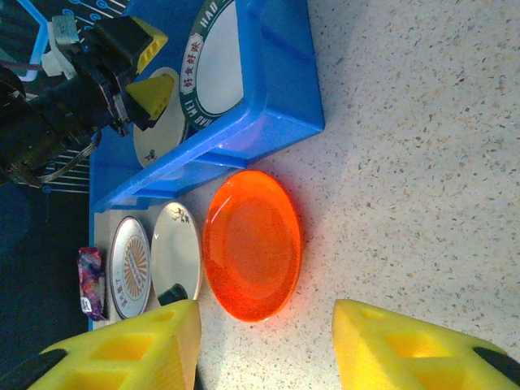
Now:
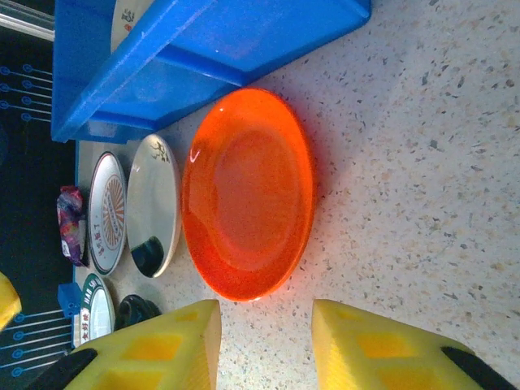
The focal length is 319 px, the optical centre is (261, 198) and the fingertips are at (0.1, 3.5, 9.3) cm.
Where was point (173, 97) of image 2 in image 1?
[192, 177]
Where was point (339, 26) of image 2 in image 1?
[306, 134]
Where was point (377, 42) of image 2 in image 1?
[330, 142]
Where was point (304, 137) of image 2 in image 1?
[290, 201]
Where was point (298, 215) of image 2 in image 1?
[292, 255]
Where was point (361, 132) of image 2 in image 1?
[327, 198]
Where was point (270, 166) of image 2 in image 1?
[268, 221]
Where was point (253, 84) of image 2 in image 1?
[252, 166]
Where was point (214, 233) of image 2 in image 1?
[230, 273]
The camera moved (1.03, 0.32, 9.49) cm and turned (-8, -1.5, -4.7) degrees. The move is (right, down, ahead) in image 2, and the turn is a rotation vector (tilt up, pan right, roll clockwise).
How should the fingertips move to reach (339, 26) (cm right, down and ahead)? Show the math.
Same point in image 1: (306, 134)
Lens distortion: small
Corrected for the turn = (306, 134) rotated by (8, 1.5, 4.7) degrees = (324, 90)
Disparity in y = 90 − 26 = 64 px
Pixels from centre = 90 − 198 = -108 px
Depth = (focal length × move down − pixels from centre × move ahead) / disparity = (319 × 0.32 − (-108) × 9.49) / 64 = (102.08 − (-1024.92)) / 64 = 1127 / 64 = 17.6 cm
Right of the camera = (x − centre x) × depth / focal length = (339 − 261) × 17.6 / 319 = 4.3 cm
Down from the camera = (y − centre y) × depth / focal length = (26 − 198) × 17.6 / 319 = -9.5 cm
Offset = (right, down, depth) − fingertips = (4.3, -9.5, 17.6) − (0.1, 3.5, 9.3) = (4.2, -13.0, 8.3) cm
Between the fingers? no
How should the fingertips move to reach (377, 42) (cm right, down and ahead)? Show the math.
Same point in image 1: (330, 142)
Lens distortion: small
Corrected for the turn = (330, 142) rotated by (8, 1.5, 4.7) degrees = (348, 101)
Disparity in y = 101 − 42 = 59 px
Pixels from centre = 101 − 198 = -97 px
Depth = (focal length × move down − pixels from centre × move ahead) / disparity = (319 × 0.32 − (-97) × 9.49) / 59 = (102.08 − (-920.53)) / 59 = 1022.61 / 59 = 17.3 cm
Right of the camera = (x − centre x) × depth / focal length = (377 − 261) × 17.3 / 319 = 6.3 cm
Down from the camera = (y − centre y) × depth / focal length = (42 − 198) × 17.3 / 319 = -8.5 cm
Offset = (right, down, depth) − fingertips = (6.3, -8.5, 17.3) − (0.1, 3.5, 9.3) = (6.2, -12.0, 8.0) cm
Between the fingers? no
